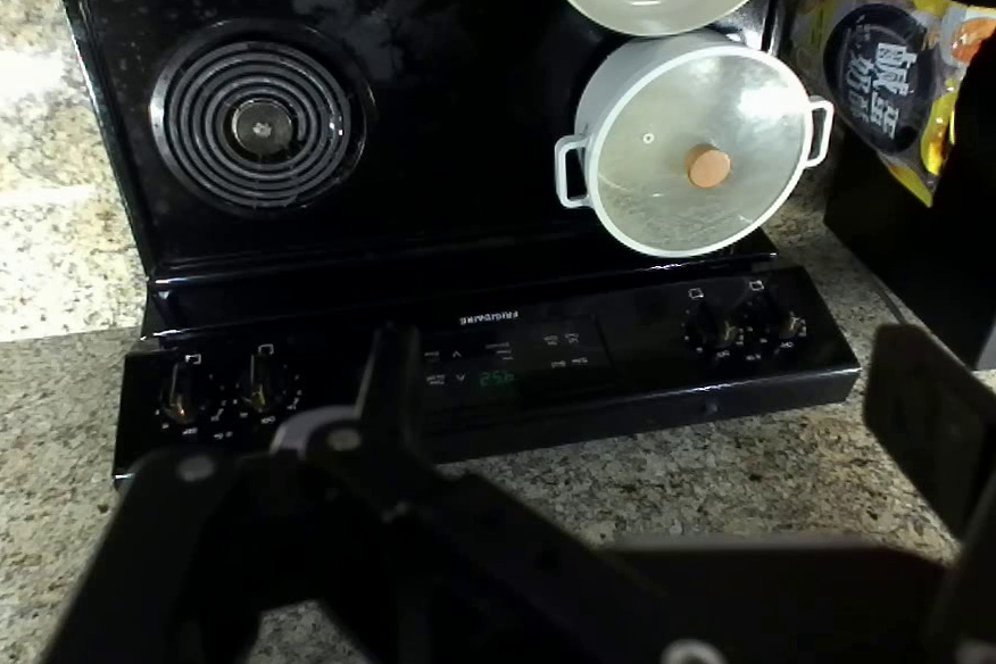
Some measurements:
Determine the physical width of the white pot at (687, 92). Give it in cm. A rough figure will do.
24 centimetres
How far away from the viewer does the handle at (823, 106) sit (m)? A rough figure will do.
0.88 metres
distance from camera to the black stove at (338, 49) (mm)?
830 millimetres
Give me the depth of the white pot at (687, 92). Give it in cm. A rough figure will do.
84 centimetres
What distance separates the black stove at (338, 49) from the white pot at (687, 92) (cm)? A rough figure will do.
35 centimetres
